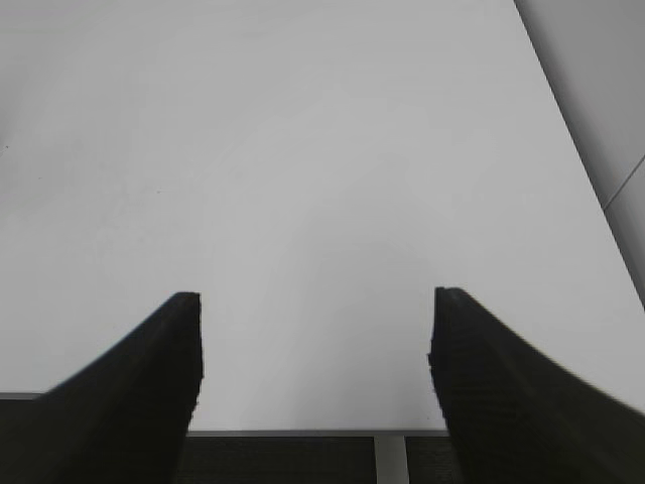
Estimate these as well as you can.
Relative to the camera, the point at <162, 429> sits at a depth of 93 millimeters.
When the point at <505, 205> and the point at <521, 432> are compared by camera distance, the farther is the point at <505, 205>.
The scene depth at the point at <554, 254> is 399 millimeters.
